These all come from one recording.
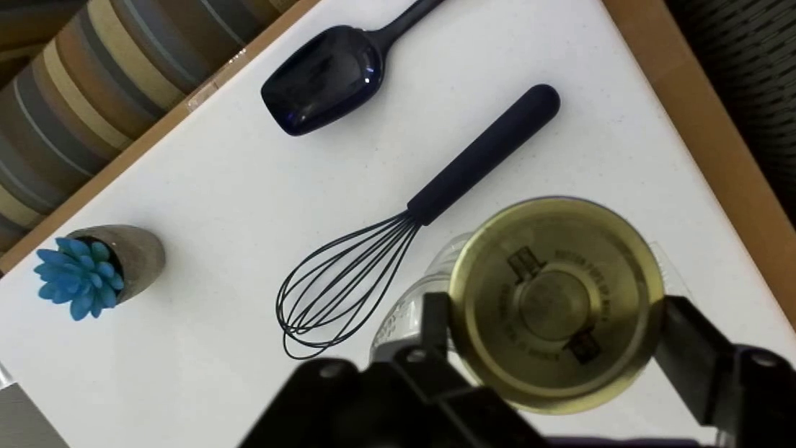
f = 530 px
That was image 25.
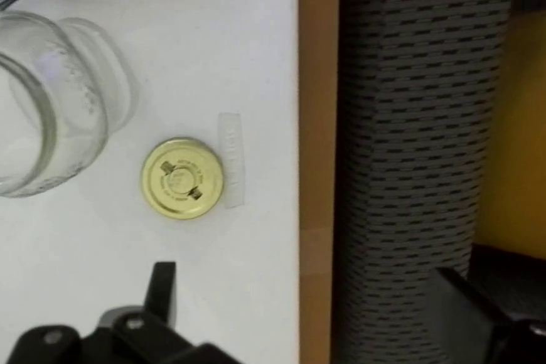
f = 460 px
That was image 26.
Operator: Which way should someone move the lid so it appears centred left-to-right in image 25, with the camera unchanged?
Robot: Left.
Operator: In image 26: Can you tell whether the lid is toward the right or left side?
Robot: Left.
